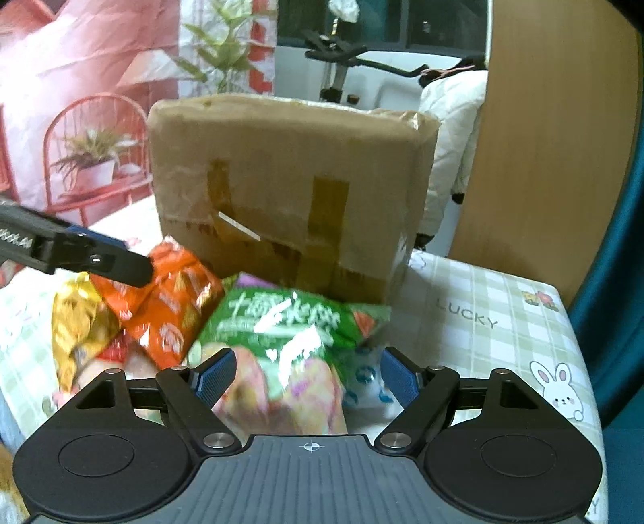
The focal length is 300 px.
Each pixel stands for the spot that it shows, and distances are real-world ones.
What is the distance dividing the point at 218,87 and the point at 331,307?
1.054 m

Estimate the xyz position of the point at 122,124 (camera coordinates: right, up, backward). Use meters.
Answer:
(-0.625, 0.521, -0.767)

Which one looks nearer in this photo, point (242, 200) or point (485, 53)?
point (242, 200)

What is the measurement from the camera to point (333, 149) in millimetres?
195

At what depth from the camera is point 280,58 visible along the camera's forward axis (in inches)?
49.30

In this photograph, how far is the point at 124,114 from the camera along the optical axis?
0.751 meters

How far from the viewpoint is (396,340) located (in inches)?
12.49

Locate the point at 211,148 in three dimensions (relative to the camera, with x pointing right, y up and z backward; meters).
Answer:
(-0.088, 0.118, -0.241)

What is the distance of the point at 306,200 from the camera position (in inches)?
9.00

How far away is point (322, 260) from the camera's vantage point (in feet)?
0.830

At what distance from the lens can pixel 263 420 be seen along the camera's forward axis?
158 millimetres

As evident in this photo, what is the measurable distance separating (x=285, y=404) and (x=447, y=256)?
23.48 inches

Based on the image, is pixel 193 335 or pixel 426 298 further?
pixel 426 298

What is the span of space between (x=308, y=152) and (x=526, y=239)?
494 millimetres

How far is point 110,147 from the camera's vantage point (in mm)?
781

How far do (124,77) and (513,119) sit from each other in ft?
3.540

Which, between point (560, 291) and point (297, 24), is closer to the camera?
point (560, 291)

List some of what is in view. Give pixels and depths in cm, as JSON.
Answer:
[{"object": "green snack bag", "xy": [290, 323], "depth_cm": 19.4}, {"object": "checked tablecloth", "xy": [483, 306], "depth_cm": 36.9}, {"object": "taped cardboard box", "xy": [290, 181], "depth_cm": 22.6}, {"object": "orange bag", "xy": [177, 298], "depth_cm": 23.3}]
